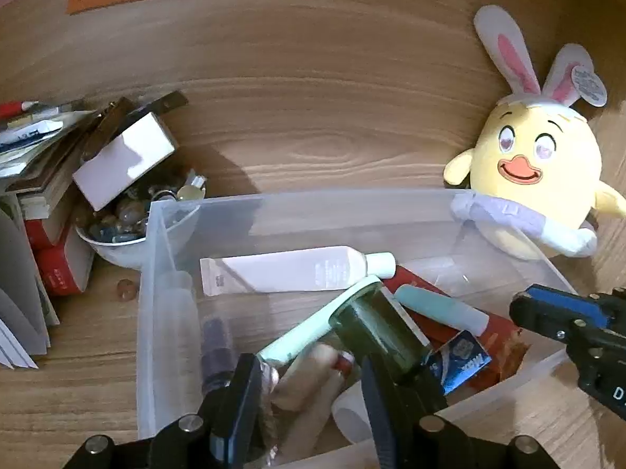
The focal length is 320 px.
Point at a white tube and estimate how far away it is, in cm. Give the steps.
Pixel: (319, 269)
Edges: (201, 275), (395, 264)
Span in pixels = √((395 − 201)² + (275 − 264)²) = 194 px
True span ≈ 14.3 cm
Distance = focal length × true span / span in pixels = 320 × 14.3 / 194 = 23.6 cm
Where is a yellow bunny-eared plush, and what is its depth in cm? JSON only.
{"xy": [537, 152], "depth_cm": 23.2}
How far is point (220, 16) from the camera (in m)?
0.184
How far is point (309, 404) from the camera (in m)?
0.164
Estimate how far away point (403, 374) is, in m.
0.166
